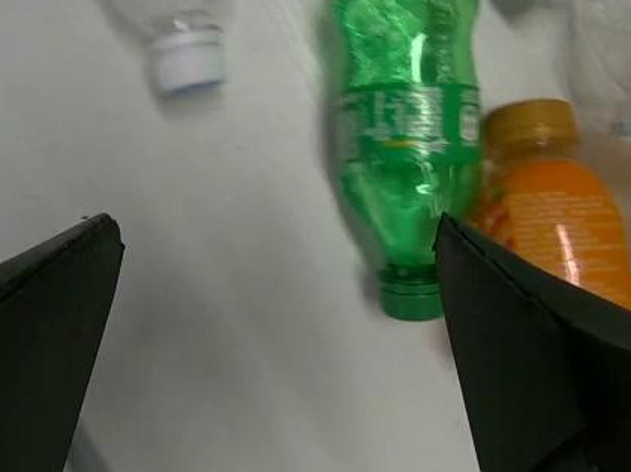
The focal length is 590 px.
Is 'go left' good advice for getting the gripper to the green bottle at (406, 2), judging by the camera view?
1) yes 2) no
2
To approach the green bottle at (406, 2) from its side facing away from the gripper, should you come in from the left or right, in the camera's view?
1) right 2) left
1
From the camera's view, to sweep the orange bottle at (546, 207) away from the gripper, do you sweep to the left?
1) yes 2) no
2
